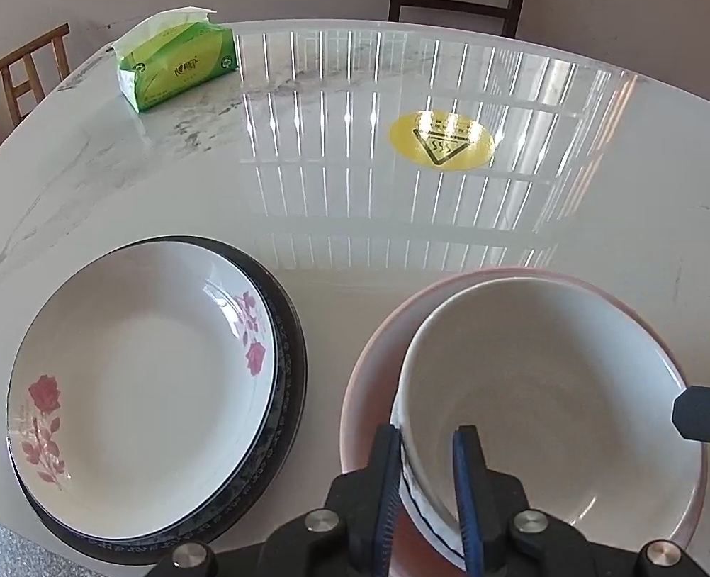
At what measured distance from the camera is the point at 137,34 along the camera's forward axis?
0.396m

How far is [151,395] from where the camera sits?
22.4cm

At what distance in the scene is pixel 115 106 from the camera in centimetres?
45.4

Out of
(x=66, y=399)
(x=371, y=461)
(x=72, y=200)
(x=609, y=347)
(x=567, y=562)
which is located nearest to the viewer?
(x=567, y=562)

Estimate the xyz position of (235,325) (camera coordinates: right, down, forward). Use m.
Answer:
(-0.067, 0.019, 0.236)

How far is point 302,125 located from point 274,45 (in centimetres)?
23.2

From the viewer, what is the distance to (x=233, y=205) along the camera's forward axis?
33.0 cm

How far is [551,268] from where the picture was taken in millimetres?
289

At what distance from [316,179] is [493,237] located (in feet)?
0.483

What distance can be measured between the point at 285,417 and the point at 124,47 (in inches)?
18.33

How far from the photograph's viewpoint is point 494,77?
474mm

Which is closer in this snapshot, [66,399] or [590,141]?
[66,399]

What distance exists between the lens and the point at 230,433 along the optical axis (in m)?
0.206

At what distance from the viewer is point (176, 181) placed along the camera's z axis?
35.2 cm

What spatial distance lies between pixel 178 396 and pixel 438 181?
251 mm

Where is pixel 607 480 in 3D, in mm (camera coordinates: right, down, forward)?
(100, 78, 141)

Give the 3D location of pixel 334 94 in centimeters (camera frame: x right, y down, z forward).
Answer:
(-2.7, -20.6, 43.3)

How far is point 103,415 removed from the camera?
21.6 centimetres

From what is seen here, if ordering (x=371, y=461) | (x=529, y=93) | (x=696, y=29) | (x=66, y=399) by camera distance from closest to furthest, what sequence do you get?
(x=371, y=461), (x=66, y=399), (x=529, y=93), (x=696, y=29)

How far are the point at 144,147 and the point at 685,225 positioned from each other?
0.538 metres

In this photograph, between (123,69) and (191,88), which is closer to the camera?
(123,69)

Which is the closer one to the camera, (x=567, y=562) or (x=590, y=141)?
(x=567, y=562)

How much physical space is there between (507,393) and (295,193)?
234mm
